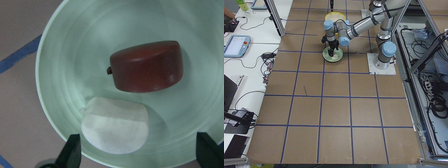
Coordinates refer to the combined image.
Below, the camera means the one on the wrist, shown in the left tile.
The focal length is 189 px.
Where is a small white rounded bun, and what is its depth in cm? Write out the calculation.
Pixel: (115, 125)
Endpoints: (81, 122), (148, 130)
Span in the image = √((148 − 81)² + (130 − 122)²) = 67 px
True span ≈ 6.2 cm
Distance from the camera = focal length × true span / span in the image = 189 × 6.2 / 67 = 17.5 cm
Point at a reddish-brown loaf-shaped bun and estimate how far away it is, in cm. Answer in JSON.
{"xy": [147, 66], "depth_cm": 14.5}
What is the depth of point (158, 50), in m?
0.144
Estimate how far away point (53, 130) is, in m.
0.215
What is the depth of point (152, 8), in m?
0.168
